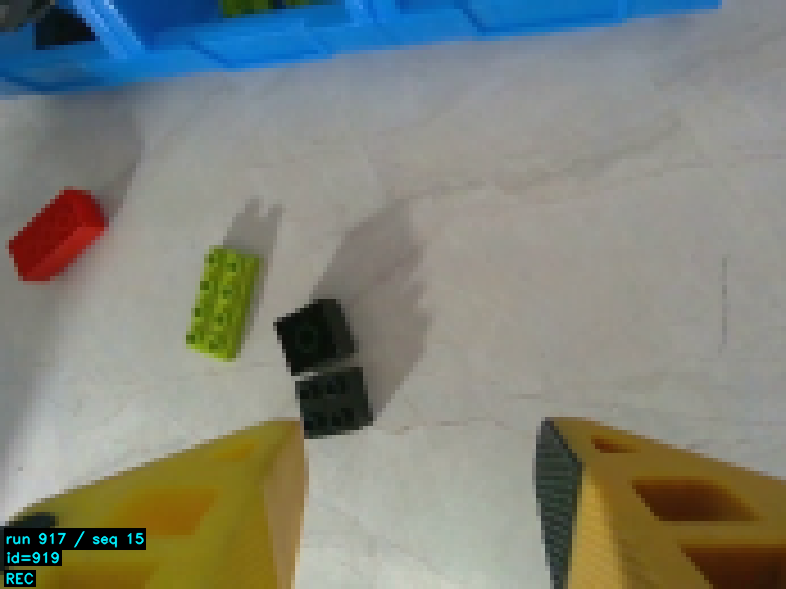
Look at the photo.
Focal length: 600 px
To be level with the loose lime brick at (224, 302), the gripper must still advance 22.7 centimeters.
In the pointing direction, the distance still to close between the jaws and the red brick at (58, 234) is 28.1 centimeters.
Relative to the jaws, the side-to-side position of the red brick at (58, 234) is 23.8 centimeters left.
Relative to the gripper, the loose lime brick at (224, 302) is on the left.
